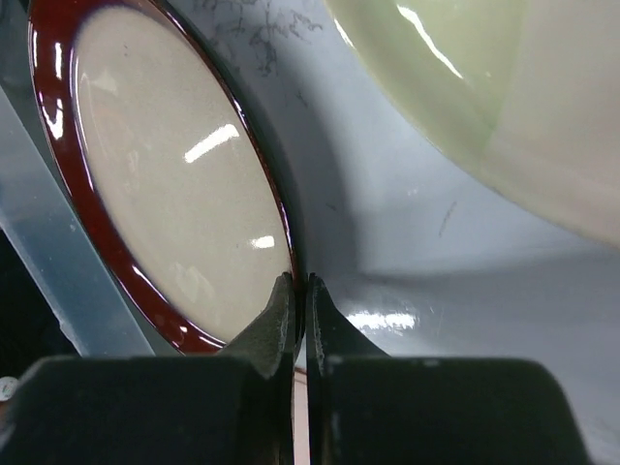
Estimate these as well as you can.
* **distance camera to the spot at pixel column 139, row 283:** 10.2 in.
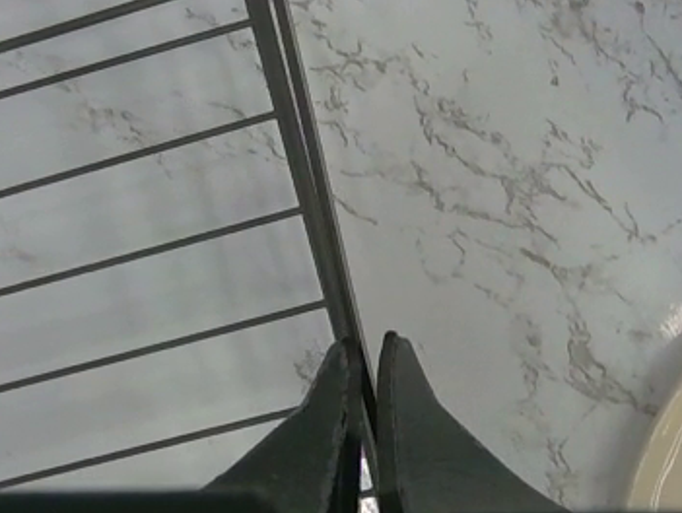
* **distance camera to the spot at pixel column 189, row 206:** 10.5 in.
